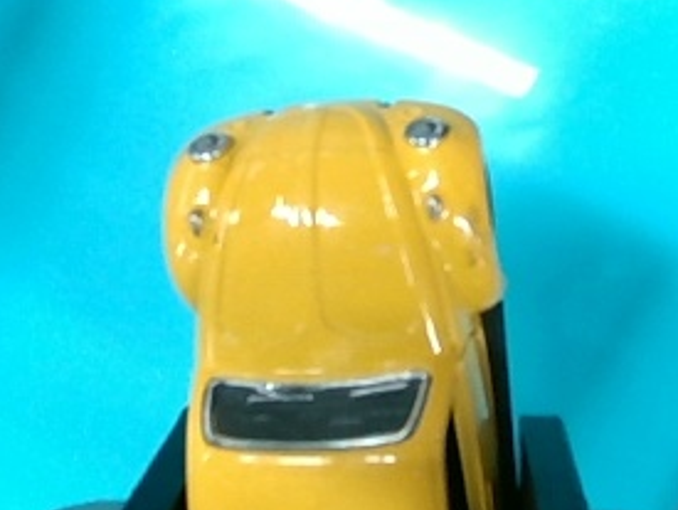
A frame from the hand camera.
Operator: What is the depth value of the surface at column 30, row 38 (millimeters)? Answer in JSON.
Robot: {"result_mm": 318}
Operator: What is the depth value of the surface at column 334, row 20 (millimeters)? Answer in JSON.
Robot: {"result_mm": 297}
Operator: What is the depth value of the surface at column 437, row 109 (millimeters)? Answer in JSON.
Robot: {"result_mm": 142}
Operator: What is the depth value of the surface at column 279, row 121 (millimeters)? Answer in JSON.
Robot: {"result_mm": 145}
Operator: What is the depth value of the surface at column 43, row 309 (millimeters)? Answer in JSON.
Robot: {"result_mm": 328}
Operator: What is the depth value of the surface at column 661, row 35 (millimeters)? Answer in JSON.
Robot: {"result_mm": 275}
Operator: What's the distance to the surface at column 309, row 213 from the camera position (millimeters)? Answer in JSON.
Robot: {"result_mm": 135}
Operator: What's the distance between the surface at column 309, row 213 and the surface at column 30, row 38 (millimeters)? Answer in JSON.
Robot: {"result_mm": 217}
